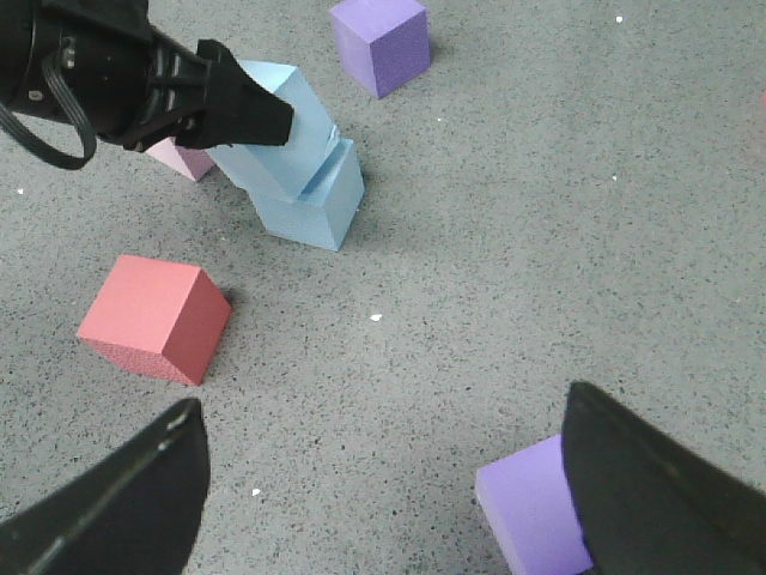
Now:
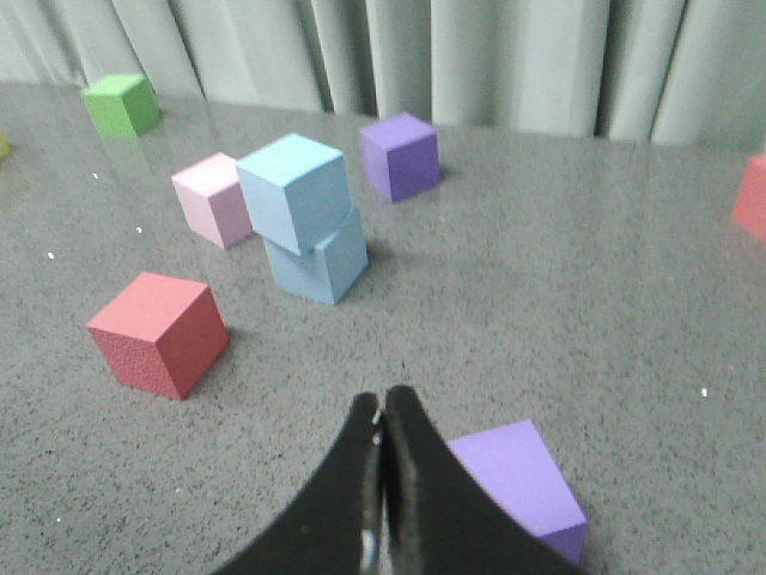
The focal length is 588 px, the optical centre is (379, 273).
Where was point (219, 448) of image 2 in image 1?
[252, 439]
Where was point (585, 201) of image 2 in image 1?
[600, 82]
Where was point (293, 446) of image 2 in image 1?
[328, 429]
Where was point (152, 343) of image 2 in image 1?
[158, 353]
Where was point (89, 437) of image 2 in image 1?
[111, 439]
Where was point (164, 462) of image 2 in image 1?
hidden
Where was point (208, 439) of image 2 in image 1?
[238, 429]
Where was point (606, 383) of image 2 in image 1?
[637, 327]
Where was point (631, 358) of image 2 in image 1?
[661, 293]
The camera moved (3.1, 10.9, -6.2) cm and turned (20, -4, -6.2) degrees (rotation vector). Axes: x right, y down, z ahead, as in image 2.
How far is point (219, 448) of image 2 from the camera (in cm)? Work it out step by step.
Same point in image 1: (252, 439)
Lens distortion: small
Without the rotation = (252, 439) rotated by (-20, 4, 6.2) degrees = (244, 675)
Disparity in y = 675 - 448 = 227 px
Pixels from centre = 675 - 273 = 402 px
Depth = (focal length × move down - pixels from centre × move ahead) / disparity = (588 × 10.9 - 402 × (-6.2)) / 227 = (6409.2 - (-2492.4)) / 227 = 8901.6 / 227 = 39.2 cm
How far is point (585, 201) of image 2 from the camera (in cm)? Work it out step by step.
Same point in image 1: (600, 82)
Lens distortion: small
Without the rotation = (600, 82) rotated by (-20, 4, 6.2) degrees = (646, 317)
Disparity in y = 317 - 201 = 116 px
Pixels from centre = 317 - 273 = 44 px
Depth = (focal length × move down - pixels from centre × move ahead) / disparity = (588 × 10.9 - 44 × (-6.2)) / 116 = (6409.2 - (-272.8)) / 116 = 6682 / 116 = 57.6 cm
